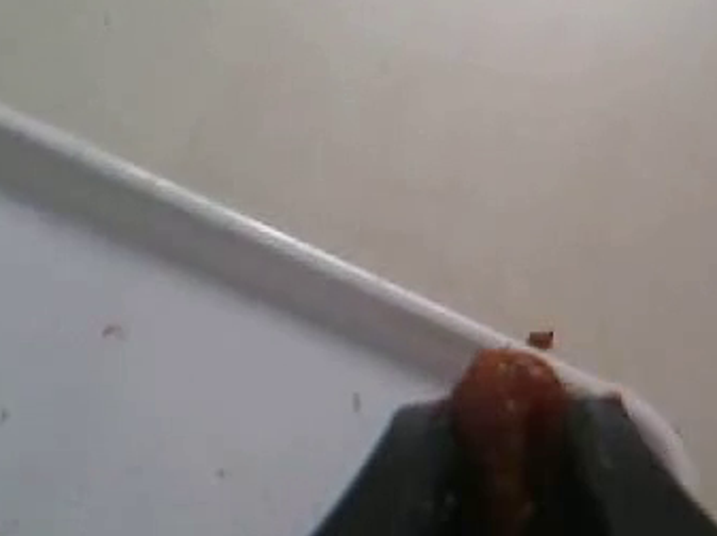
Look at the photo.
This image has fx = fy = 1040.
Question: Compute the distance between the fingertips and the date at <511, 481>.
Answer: approx. 10 mm

